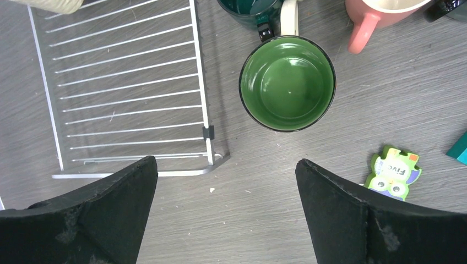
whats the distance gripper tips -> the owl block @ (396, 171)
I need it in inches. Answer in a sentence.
The Euclidean distance from the gripper fingertips to the owl block @ (396, 171) is 11.0 in.

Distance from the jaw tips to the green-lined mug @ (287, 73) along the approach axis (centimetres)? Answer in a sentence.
Along the gripper's pointing direction, the green-lined mug @ (287, 73) lies ahead of the fingertips by 20.8 cm.

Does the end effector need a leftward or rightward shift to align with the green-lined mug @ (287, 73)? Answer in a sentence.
With the gripper as reference, the green-lined mug @ (287, 73) sits to the right.

